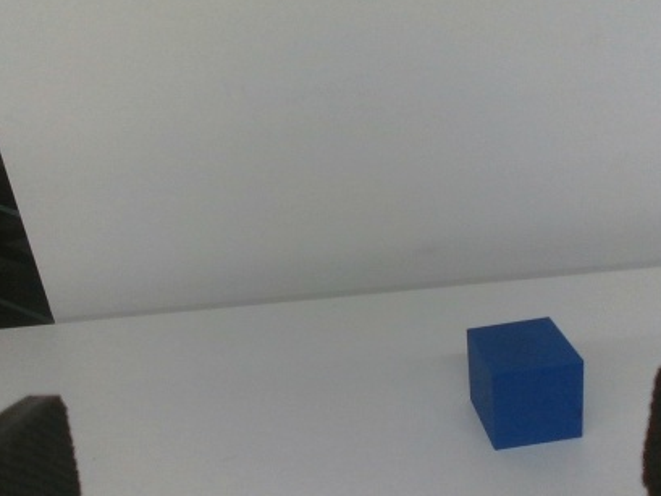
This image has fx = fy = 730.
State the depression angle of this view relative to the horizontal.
24 deg.
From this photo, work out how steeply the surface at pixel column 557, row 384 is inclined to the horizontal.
87 deg.
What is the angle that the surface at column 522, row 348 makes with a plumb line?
90 deg.
